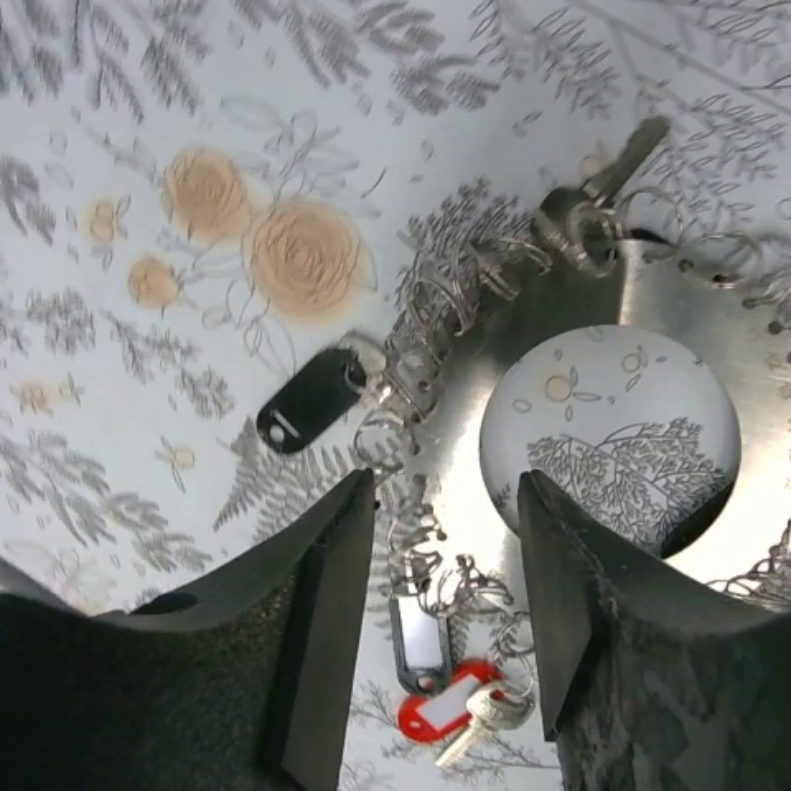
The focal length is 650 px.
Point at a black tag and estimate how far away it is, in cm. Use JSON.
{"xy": [322, 394], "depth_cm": 23.0}
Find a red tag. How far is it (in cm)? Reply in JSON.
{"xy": [435, 717], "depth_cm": 25.8}
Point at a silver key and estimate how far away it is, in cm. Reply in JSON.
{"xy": [495, 716], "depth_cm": 25.6}
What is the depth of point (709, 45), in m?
0.19
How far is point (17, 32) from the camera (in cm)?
21.4
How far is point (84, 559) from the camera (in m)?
0.26
